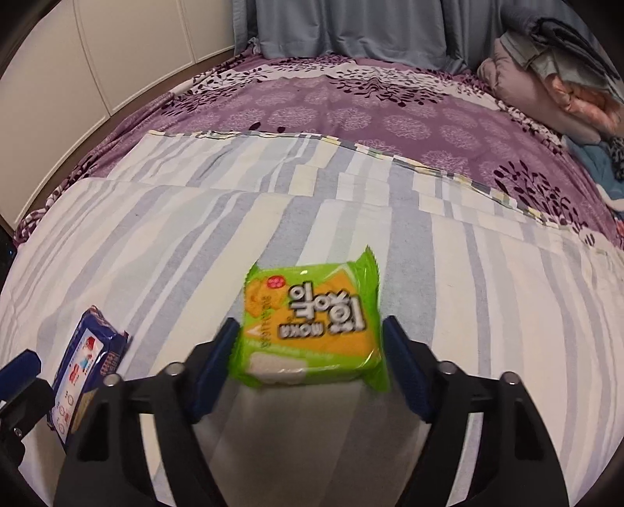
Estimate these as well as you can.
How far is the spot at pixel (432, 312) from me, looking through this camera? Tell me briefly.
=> Roughly 125 millimetres from the viewpoint.
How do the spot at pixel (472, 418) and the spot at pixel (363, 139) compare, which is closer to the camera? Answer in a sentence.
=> The spot at pixel (472, 418) is closer.
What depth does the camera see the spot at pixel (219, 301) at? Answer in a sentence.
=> The spot at pixel (219, 301) sits about 142 millimetres away.
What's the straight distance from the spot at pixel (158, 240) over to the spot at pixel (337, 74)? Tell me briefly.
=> Around 717 millimetres, point to point.
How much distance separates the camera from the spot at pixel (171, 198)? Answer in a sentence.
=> The depth is 225 millimetres.
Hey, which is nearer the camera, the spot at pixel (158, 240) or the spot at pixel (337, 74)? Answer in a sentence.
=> The spot at pixel (158, 240) is nearer.
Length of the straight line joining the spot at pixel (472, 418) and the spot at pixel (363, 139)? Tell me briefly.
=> Somewhere around 395 millimetres.
